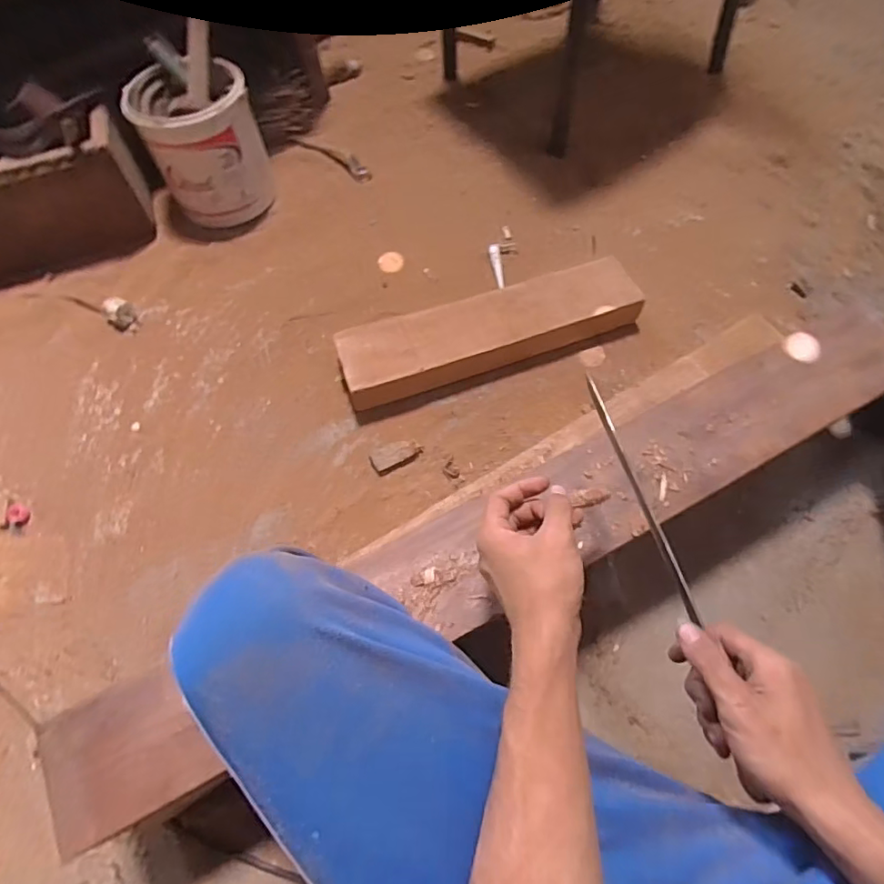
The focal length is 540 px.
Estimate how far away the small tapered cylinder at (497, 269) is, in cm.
92.0
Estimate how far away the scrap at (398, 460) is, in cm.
76.7
